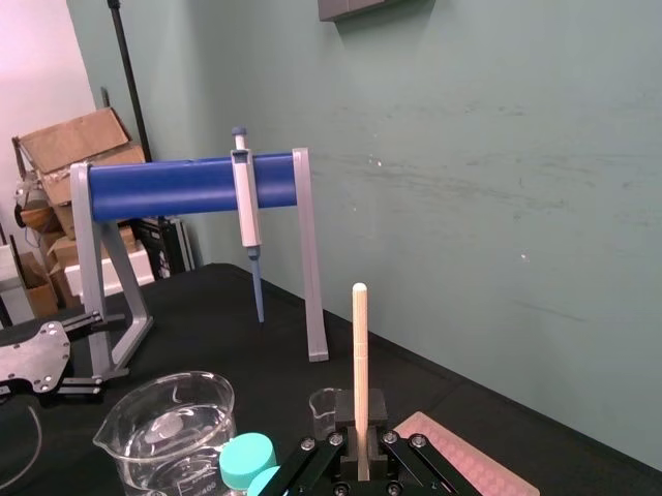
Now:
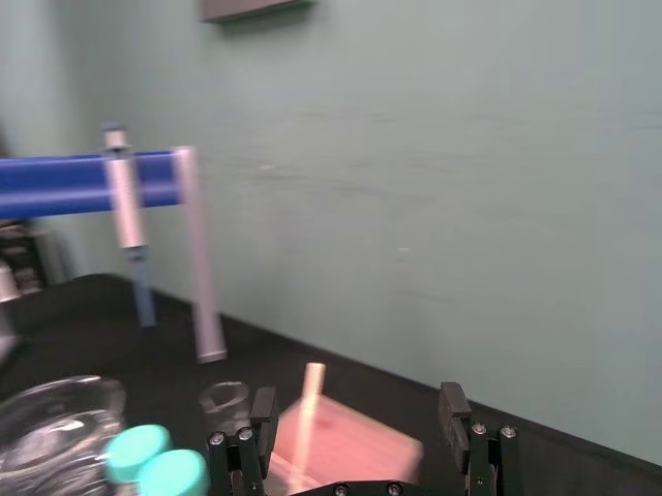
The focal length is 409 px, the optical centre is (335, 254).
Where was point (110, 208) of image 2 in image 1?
[230, 208]
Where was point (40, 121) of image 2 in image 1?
[178, 123]
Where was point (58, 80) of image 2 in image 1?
[194, 85]
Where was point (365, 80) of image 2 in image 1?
[489, 72]
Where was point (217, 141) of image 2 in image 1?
[330, 139]
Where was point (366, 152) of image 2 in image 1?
[486, 150]
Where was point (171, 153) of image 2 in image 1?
[285, 155]
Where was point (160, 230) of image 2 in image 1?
[274, 224]
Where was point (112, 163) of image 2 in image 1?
[233, 167]
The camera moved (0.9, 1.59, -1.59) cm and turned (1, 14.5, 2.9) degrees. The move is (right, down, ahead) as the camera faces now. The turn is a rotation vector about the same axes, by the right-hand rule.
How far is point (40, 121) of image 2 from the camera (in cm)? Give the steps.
Same point in image 1: (178, 123)
Lens distortion: small
Without the rotation = (178, 123) rotated by (-1, -14.5, -2.9) degrees = (37, 124)
Disparity in x = 37 − 40 = -3 px, too small to triangulate
Depth by eye ≈ 136.3 cm
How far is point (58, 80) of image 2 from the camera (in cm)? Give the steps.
Same point in image 1: (194, 85)
Lens distortion: small
Without the rotation = (194, 85) rotated by (-1, -14.5, -2.9) degrees = (56, 82)
Disparity in x = 56 − 58 = -2 px, too small to triangulate
Depth by eye ≈ 122.5 cm
